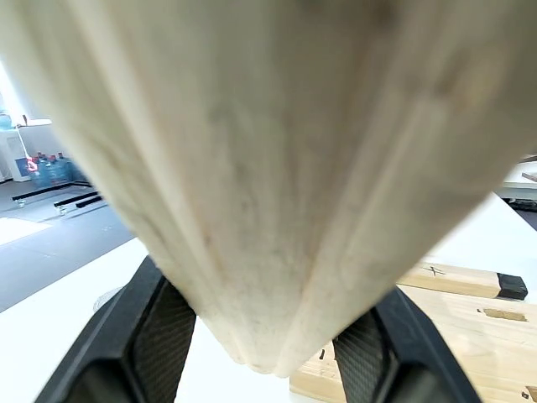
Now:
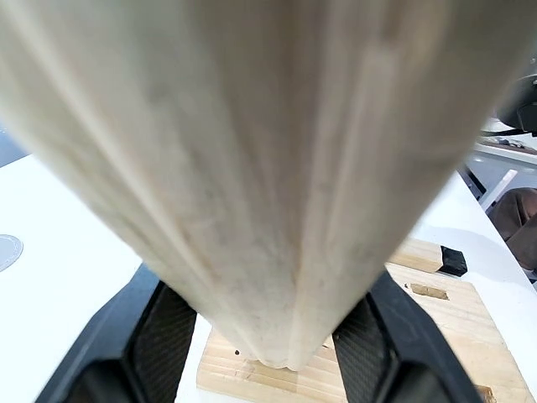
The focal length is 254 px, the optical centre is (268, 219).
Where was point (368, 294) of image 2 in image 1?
on the gripper
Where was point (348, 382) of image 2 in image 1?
on the gripper
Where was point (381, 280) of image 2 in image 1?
on the gripper
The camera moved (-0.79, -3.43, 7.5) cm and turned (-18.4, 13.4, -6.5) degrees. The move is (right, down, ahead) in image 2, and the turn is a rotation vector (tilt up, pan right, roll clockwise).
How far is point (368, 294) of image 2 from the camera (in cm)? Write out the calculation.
Same point in image 1: it moves with the camera, so can't triangulate
Depth ~ 6.1 cm
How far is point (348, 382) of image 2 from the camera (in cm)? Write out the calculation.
Same point in image 1: it moves with the camera, so can't triangulate
Depth ~ 6.7 cm
